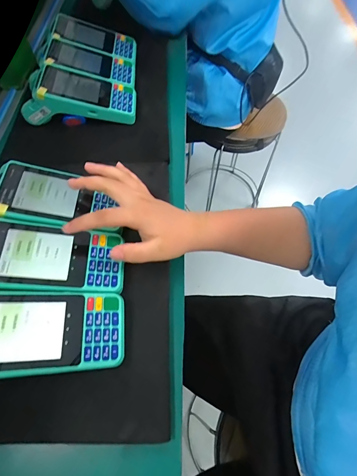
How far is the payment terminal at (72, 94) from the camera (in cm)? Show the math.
Endpoints: (22, 105), (136, 104)
True span ≈ 18.3 cm
Span in the image = √((136 − 22)² + (105 − 104)²) = 114 px
Focal length ≈ 280 px
Distance from the camera = focal length × true span ÷ span in the image = 280 × 18.3 ÷ 114 = 44.9 cm
